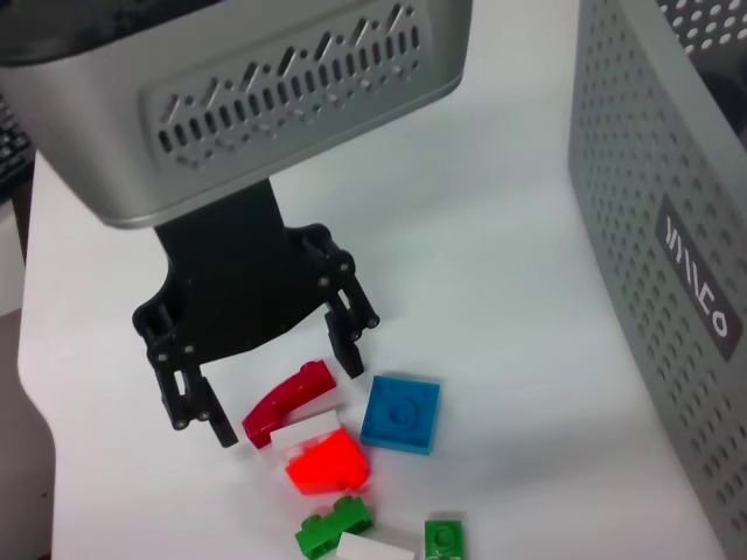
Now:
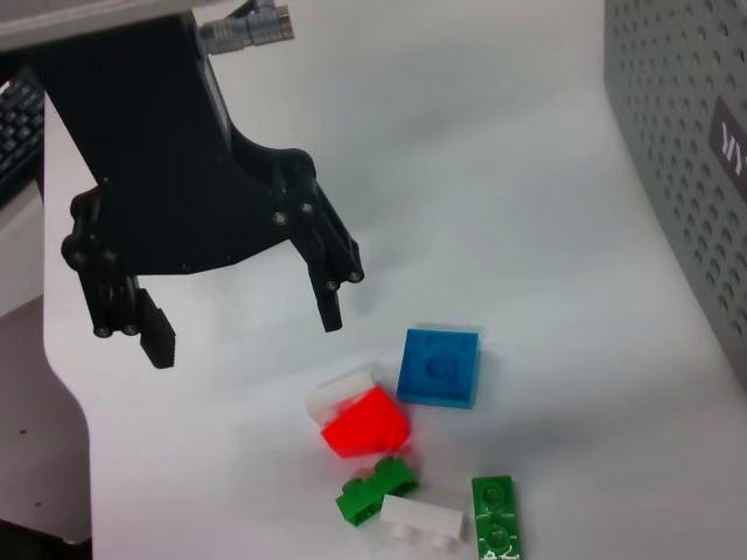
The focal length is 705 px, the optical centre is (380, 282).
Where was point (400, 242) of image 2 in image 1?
[373, 293]
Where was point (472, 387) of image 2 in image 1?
[431, 434]
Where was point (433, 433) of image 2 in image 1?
[391, 476]
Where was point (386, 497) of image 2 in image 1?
[343, 535]
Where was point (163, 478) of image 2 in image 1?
[127, 504]
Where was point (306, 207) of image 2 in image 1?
moved
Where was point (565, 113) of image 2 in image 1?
[531, 188]
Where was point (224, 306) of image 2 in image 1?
hidden
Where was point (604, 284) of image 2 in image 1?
[557, 347]
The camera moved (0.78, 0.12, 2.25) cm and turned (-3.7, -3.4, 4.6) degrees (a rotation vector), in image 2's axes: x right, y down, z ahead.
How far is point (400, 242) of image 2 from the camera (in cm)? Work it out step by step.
Match in image 1: (373, 293)
Lens distortion: small
Without the rotation = (373, 293) rotated by (3.7, 3.4, -4.6) degrees = (414, 246)
Shift in x = 414 − 400 = 14 px
Pixels from centre = 414 − 380 = 34 px
Depth = (focal length × move right − pixels from centre × move ahead) / shift = (705 × 0.78 − 34 × 2.25) / 14 = (549.9 − 76.5) / 14 = 473.4 / 14 = 33.8 cm
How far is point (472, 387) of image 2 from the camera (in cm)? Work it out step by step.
Match in image 1: (431, 434)
Lens distortion: small
Without the rotation = (431, 434) rotated by (3.7, 3.4, -4.6) degrees = (483, 382)
Shift in x = 483 − 472 = 11 px
Pixels from centre = 483 − 380 = 103 px
Depth = (focal length × move right − pixels from centre × move ahead) / shift = (705 × 0.78 − 103 × 2.25) / 11 = (549.9 − 231.75) / 11 = 318.15 / 11 = 28.9 cm
